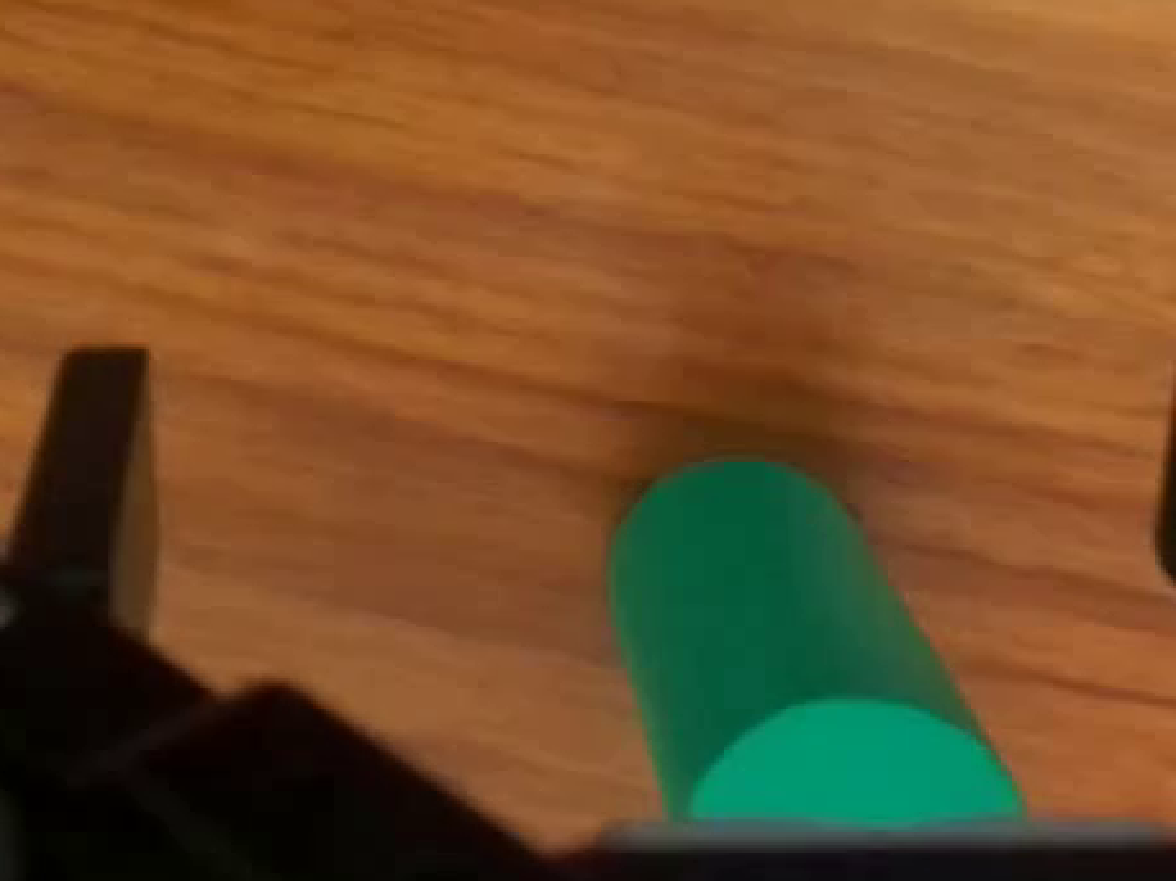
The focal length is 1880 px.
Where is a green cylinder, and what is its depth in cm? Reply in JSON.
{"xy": [804, 717], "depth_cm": 17.4}
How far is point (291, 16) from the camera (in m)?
0.21
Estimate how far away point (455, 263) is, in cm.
21.6
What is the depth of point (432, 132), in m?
0.21
